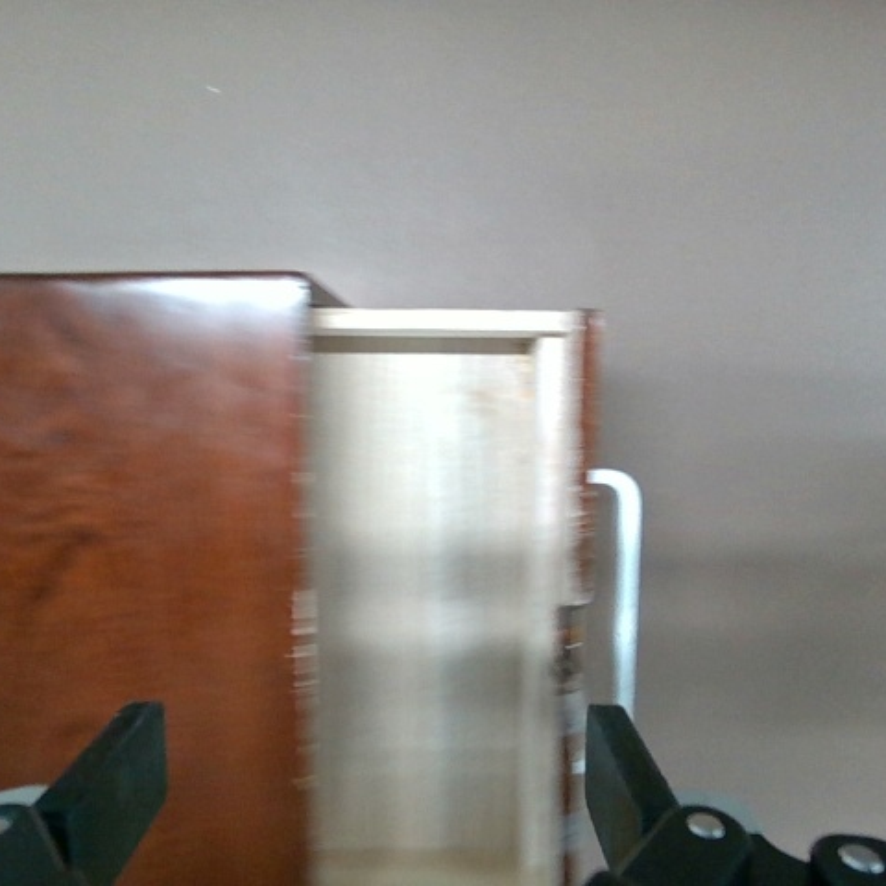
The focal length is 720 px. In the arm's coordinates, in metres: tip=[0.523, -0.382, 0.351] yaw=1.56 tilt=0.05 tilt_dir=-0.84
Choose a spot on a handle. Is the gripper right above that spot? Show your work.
Handle: at (628, 497)
Where the gripper would land: (420, 510)
Gap right in the picture ≈ 0.145 m
Gap up in the picture ≈ -0.018 m
Picture right, in the arm's axes = (cos(yaw), sin(yaw)) = (cos(1.56), sin(1.56)) = (0.011, 1.000)
Picture up, in the arm's axes = (-sin(yaw), cos(yaw)) = (-1.000, 0.011)
Move = gap right × picture right + gap up × picture up = 0.145 × (0.011, 1.000) + (-0.018) × (-1.000, 0.011) = (0.020, 0.145) m
Goal = tip + move = (0.523, -0.382) + (0.020, 0.145) = (0.543, -0.237) m
Length of the move = √(0.020² + 0.145²) = 0.146 m
Lined up (within 0.02 m)? 0.146 ≥ 0.02, so no
